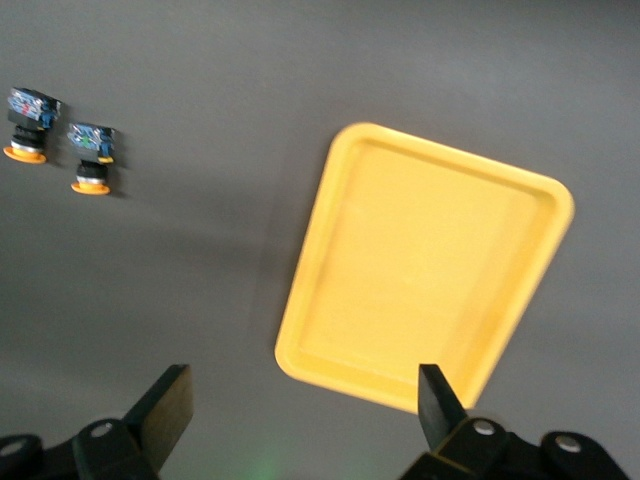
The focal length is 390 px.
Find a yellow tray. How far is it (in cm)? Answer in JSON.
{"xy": [432, 240], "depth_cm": 45.9}
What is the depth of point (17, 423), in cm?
62.2
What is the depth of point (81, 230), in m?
0.501
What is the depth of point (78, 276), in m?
0.524
